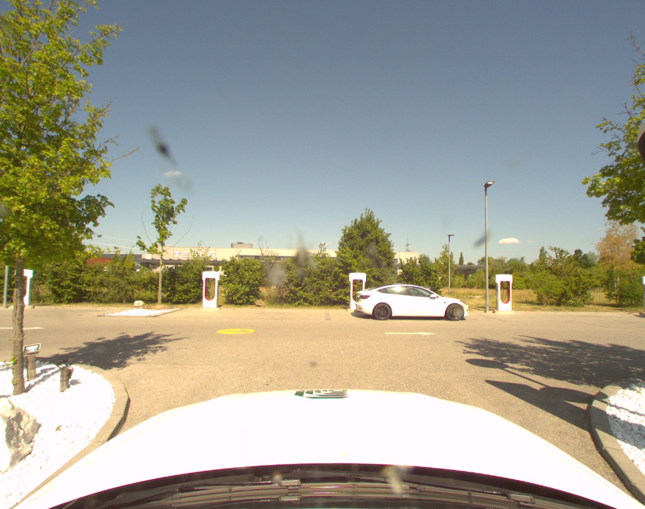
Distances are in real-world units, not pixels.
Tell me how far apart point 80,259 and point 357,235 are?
1718cm

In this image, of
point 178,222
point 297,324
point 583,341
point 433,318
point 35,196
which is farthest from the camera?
point 178,222

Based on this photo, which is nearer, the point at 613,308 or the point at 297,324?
the point at 297,324

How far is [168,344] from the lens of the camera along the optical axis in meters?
6.72

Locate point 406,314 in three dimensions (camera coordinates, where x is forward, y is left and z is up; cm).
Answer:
(1283, -333, -239)

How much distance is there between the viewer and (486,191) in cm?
1573

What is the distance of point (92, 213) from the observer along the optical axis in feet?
15.3

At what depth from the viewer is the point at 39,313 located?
13.6 metres

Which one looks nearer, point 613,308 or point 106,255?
point 106,255

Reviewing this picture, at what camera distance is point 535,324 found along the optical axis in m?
11.2

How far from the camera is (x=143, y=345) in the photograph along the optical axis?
665 centimetres

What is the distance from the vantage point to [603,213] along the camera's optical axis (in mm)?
4502

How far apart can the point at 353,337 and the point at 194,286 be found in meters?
12.1

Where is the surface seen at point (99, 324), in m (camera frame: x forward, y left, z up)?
(9.96, 7.03, -2.20)

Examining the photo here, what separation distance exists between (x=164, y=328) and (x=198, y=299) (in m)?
10.2

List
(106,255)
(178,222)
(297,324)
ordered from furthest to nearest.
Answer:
(178,222) > (297,324) > (106,255)

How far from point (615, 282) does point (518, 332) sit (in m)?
13.6

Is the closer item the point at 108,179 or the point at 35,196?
the point at 35,196

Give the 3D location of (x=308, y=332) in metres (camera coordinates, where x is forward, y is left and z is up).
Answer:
(8.59, 0.38, -2.10)

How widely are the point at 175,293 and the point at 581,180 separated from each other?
17719 mm

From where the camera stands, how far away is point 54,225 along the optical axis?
3.31m

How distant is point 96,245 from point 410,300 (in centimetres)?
1094

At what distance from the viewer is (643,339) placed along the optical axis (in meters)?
8.34
